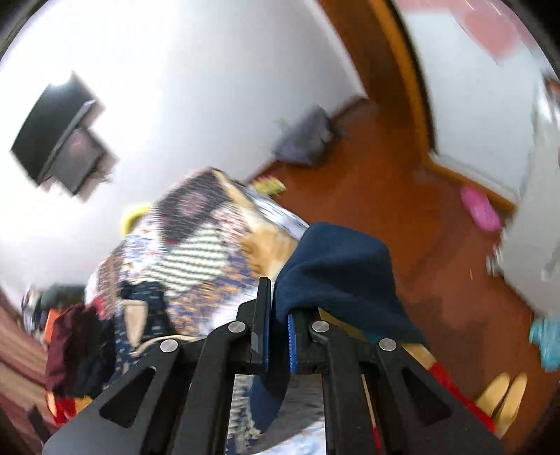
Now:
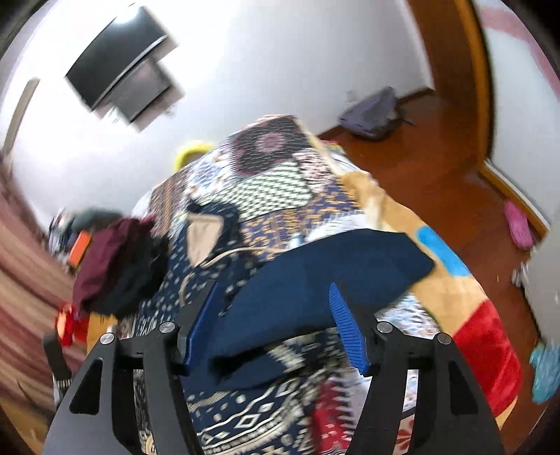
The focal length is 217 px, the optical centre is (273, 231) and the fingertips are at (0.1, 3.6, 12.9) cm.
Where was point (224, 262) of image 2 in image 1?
[147, 351]
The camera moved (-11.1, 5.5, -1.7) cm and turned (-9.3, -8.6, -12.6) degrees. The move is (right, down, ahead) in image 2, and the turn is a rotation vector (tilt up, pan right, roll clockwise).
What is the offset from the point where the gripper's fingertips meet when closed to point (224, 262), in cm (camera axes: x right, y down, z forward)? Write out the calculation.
Match in image 1: (147, 351)
Lens distortion: too large to triangulate
Depth by eye ≈ 35.0 cm
Right of the camera ≈ -8.2 cm
Down from the camera ≈ 5.0 cm
From the fingertips = (right, down, depth) - fingertips = (-8.2, 5.0, 35.0) - (0.1, 3.6, 12.9) = (-8.3, 1.4, 22.1) cm
Would the fingertips close on that exact spot? no
